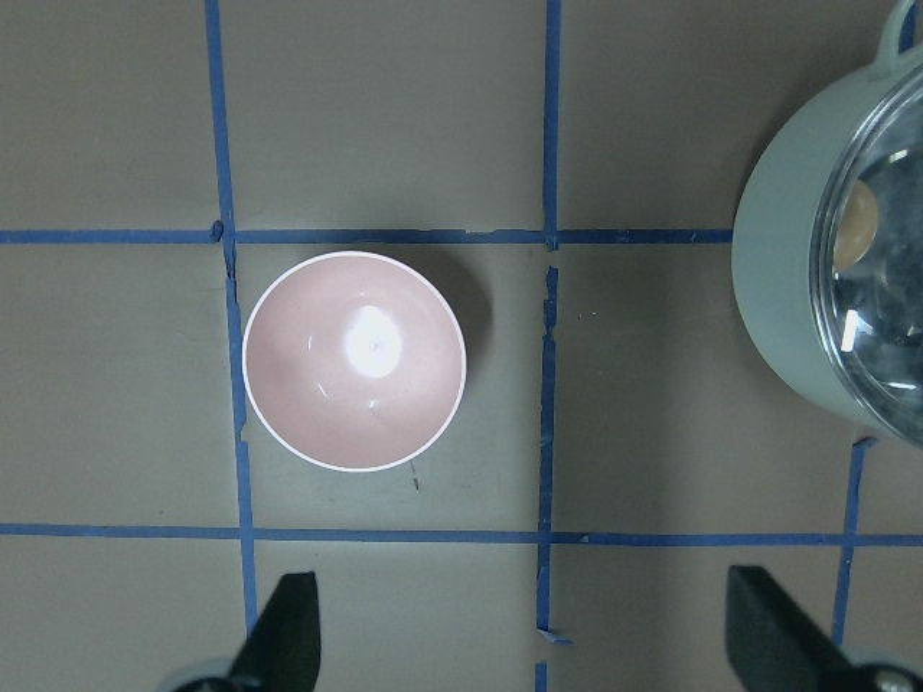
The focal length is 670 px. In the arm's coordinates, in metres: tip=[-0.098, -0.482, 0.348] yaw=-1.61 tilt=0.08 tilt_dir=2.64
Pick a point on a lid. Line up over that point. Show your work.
Lid: at (867, 251)
Spot straight below the gripper: (497, 342)
Error right in the image ≈ 0.243 m
Error up in the image ≈ 0.070 m
Image right, in the arm's axes = (cos(yaw), sin(yaw)) = (cos(-1.61), sin(-1.61)) = (-0.039, -0.999)
Image up, in the arm's axes = (-sin(yaw), cos(yaw)) = (0.999, -0.039)
Move = error right * image right + error up * image up = 0.243 * (-0.039, -0.999) + 0.070 * (0.999, -0.039) = (0.060, -0.245) m
Goal = tip + move = (-0.098, -0.482) + (0.060, -0.245) = (-0.038, -0.727) m
Length of the move = sqrt(0.060^2 + (-0.245)^2) = 0.252 m
Lined up to begin with (within 0.02 m)? 0.252 >= 0.02, so no
